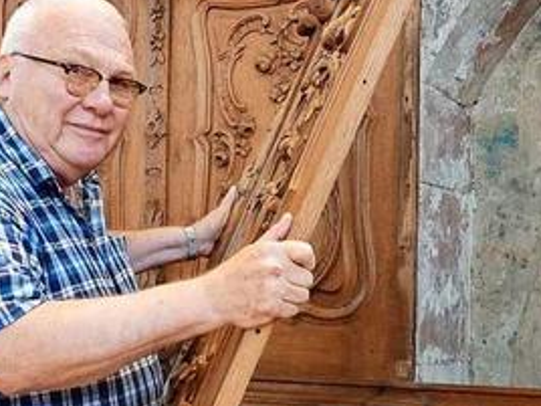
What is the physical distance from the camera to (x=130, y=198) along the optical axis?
269cm

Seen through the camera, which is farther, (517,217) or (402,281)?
(517,217)

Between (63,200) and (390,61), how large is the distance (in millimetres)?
997

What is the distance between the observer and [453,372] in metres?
2.47

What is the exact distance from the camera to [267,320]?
4.11 feet

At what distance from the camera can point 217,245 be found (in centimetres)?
201

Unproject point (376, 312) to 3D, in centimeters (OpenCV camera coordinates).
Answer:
(26, 26, 223)

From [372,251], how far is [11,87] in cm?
98

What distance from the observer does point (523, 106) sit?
280 centimetres

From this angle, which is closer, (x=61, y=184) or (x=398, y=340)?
(x=61, y=184)

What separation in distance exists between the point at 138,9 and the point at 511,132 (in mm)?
1164

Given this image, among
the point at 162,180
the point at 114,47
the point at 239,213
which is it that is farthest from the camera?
the point at 162,180

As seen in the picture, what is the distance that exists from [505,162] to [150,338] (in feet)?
5.79

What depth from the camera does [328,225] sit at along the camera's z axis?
2.32 meters

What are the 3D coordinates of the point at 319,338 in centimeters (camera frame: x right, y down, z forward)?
(12, 34, 231)

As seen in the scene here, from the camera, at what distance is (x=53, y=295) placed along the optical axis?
149 cm

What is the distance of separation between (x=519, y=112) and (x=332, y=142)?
5.24 ft

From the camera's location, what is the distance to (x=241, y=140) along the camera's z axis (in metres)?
2.53

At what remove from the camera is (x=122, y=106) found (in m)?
1.65

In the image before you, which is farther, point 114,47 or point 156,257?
point 156,257

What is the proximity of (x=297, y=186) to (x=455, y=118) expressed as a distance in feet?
4.50

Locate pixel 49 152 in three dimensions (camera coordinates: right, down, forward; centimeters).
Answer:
(-36, -8, 159)

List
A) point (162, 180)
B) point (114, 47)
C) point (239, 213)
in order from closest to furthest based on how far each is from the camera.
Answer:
point (114, 47) → point (239, 213) → point (162, 180)
